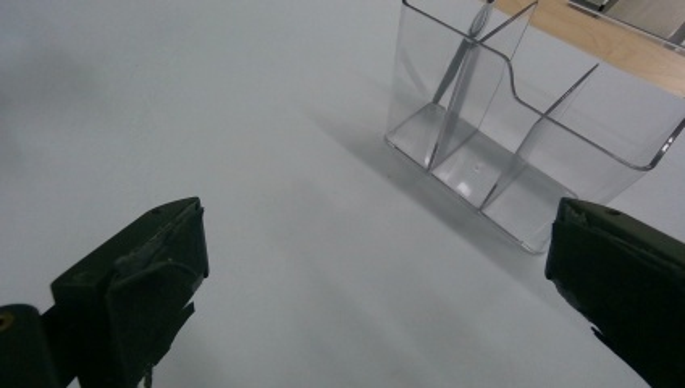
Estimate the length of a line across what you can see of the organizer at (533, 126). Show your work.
Real size ≈ 12.3 cm
Edges: (397, 40), (624, 187)
Apparent size = √((624 − 397)² + (187 − 40)²) = 270 px
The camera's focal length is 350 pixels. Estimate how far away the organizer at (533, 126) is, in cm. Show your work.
Depth = focal length × real size ÷ apparent size = 350 × 12.3 ÷ 270 = 15.9 cm
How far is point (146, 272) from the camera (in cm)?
6.6
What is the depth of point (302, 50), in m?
0.310
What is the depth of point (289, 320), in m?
0.188
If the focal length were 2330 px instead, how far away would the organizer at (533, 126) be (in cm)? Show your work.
Depth = focal length × real size ÷ apparent size = 2330 × 12.3 ÷ 270 = 106.1 cm
